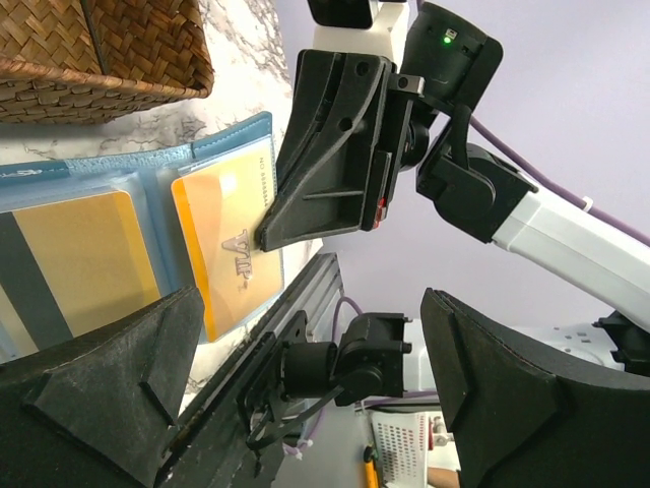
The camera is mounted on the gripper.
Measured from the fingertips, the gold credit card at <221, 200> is 58 millimeters away.
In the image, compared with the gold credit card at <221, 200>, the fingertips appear lower.
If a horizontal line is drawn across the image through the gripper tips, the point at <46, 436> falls below it.
